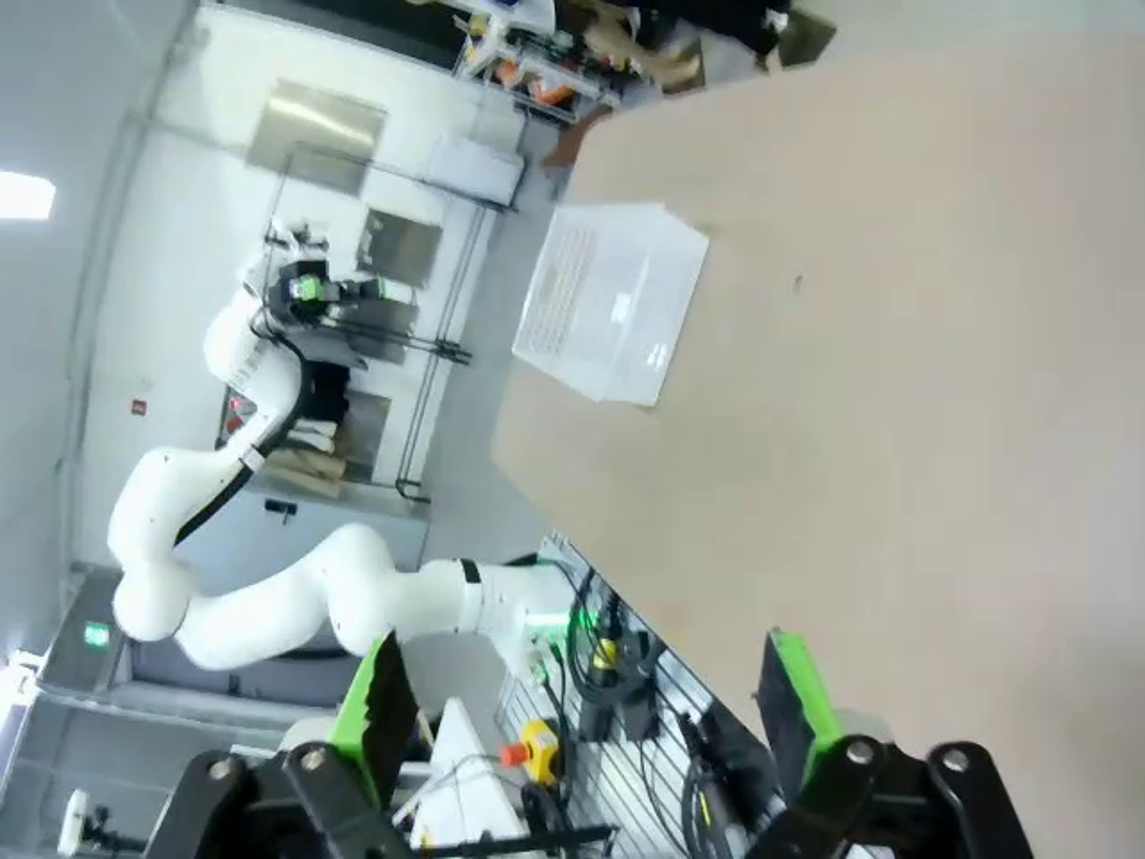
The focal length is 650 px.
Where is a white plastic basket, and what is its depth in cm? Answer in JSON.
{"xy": [618, 267], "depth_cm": 79.4}
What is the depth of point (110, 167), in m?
2.799
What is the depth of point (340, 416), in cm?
371.1
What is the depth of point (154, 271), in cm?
318.8
